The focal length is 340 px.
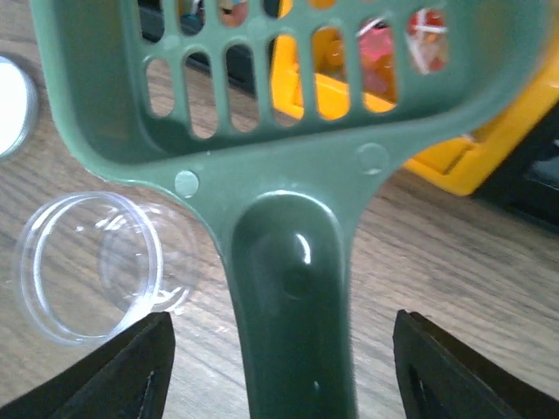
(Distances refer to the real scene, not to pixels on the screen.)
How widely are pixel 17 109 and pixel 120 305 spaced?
0.577ft

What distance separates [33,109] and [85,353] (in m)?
0.193

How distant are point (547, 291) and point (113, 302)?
0.273 meters

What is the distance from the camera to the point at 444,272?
0.200 meters

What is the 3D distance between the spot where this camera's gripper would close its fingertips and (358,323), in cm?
12.7

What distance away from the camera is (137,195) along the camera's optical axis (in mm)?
244

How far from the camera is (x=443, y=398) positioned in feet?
0.224

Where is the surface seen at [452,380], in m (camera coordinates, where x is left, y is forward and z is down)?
(-0.033, 0.064, 0.033)

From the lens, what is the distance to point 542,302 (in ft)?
0.618

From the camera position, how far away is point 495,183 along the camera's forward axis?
0.160 m

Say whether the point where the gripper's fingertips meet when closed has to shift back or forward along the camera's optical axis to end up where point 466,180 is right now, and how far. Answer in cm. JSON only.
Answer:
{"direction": "forward", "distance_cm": 7.0}

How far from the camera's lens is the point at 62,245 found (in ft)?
0.831

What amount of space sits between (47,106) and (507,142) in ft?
1.017

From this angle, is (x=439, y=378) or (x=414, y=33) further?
(x=414, y=33)

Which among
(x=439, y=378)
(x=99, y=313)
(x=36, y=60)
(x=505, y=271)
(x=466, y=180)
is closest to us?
(x=439, y=378)

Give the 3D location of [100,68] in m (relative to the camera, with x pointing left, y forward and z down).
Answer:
(0.040, 0.076, -0.032)

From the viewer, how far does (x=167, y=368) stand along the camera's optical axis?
0.091 metres

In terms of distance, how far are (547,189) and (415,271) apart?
7.9 cm

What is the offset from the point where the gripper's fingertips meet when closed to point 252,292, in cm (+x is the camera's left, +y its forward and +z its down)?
(0.6, -3.4, -1.9)

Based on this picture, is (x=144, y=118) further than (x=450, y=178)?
No

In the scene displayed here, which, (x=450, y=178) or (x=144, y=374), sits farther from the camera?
(x=450, y=178)

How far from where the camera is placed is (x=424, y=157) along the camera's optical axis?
0.173 m

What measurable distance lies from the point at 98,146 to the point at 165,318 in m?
0.047

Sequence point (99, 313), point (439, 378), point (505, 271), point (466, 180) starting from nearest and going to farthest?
1. point (439, 378)
2. point (466, 180)
3. point (505, 271)
4. point (99, 313)

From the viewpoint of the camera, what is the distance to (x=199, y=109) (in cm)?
23.9

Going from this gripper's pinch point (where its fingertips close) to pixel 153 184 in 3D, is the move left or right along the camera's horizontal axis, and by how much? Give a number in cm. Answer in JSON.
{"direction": "left", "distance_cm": 2.5}

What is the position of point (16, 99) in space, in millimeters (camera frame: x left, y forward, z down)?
(206, 265, -86)
